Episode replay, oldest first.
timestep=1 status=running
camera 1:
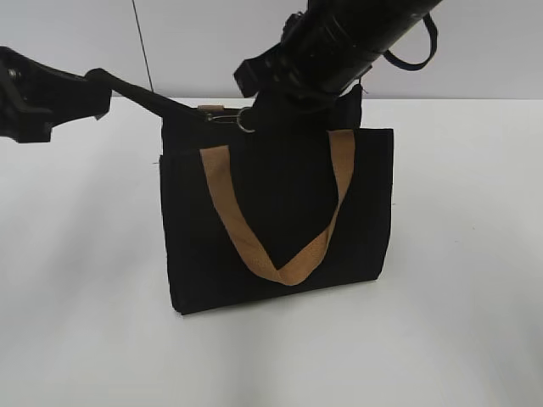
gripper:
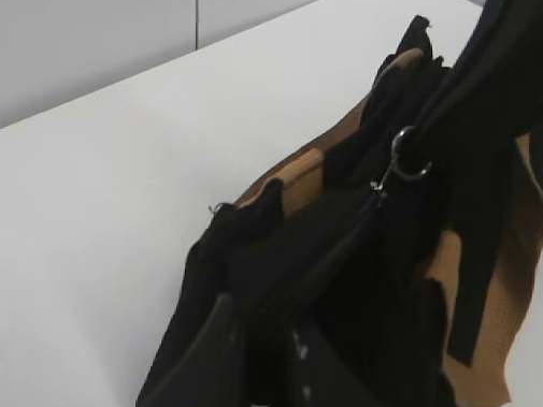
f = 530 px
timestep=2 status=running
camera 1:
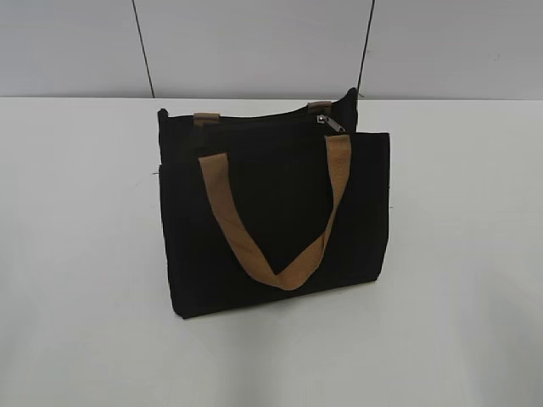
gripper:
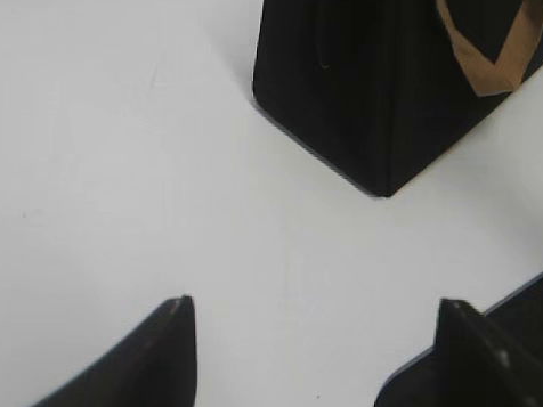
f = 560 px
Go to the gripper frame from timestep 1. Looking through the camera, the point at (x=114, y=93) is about 52.5 centimeters away.
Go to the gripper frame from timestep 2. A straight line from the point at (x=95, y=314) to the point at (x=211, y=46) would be 27.8 centimeters long.
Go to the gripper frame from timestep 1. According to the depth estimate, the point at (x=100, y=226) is 41.0 centimeters from the camera.
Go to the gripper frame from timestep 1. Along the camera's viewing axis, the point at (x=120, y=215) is 42.0 centimeters out.
